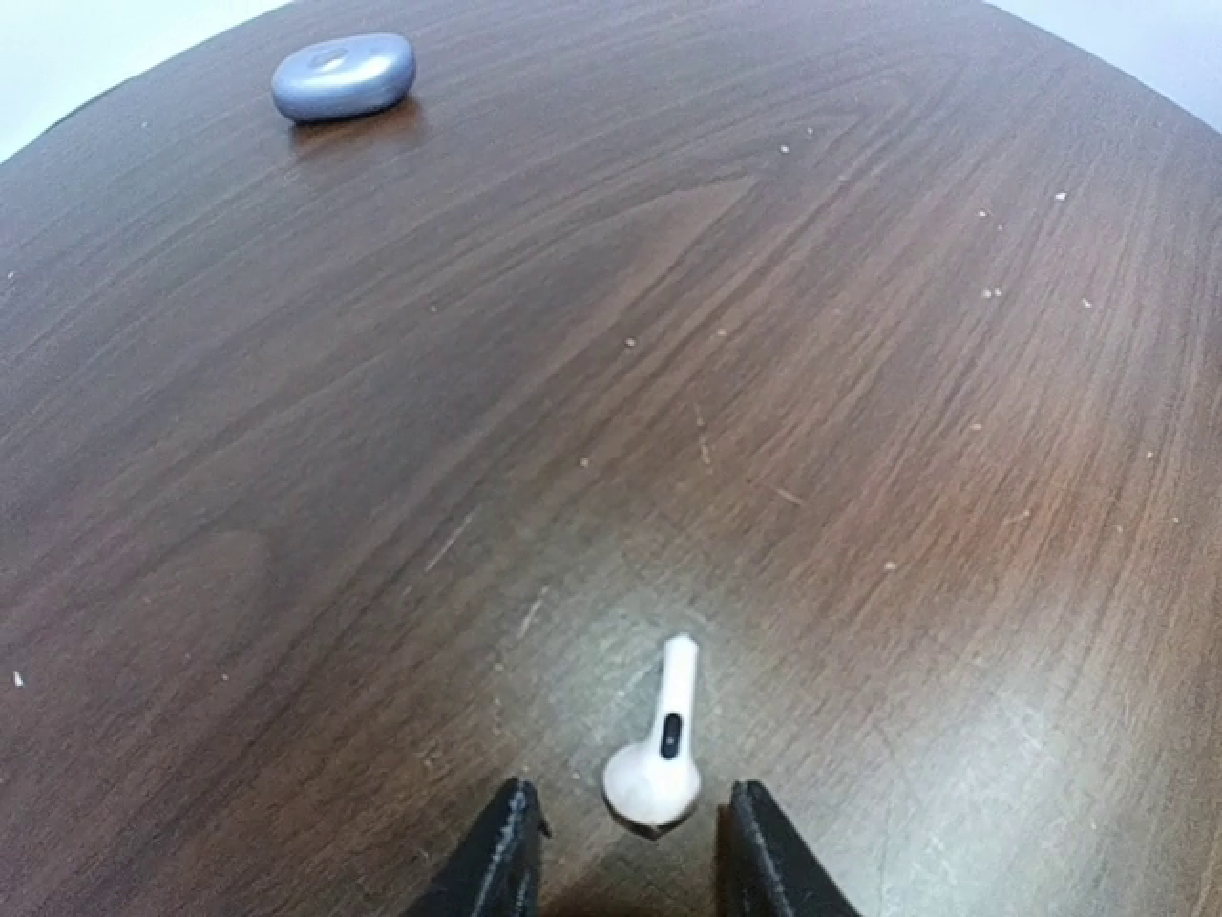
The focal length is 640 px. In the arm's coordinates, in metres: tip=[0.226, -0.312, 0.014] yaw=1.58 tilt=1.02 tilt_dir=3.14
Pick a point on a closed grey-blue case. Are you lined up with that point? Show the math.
Closed grey-blue case: pixel (344, 77)
Going straight down, the gripper lands at: (634, 811)
Gap right in the picture ~ -0.115 m
Gap up in the picture ~ 0.234 m
Picture right, in the arm's axes = (cos(yaw), sin(yaw)) = (cos(1.58), sin(1.58)) = (-0.009, 1.000)
Picture up, in the arm's axes = (-sin(yaw), cos(yaw)) = (-1.000, -0.009)
Move = gap right * picture right + gap up * picture up = -0.115 * (-0.009, 1.000) + 0.234 * (-1.000, -0.009) = (-0.233, -0.117) m
Target = tip + move = (0.226, -0.312) + (-0.233, -0.117) = (-0.007, -0.429) m
Length of the move = sqrt((-0.233)**2 + (-0.117)**2) = 0.261 m
Lined up (within 0.02 m)? 0.261 >= 0.02, so no
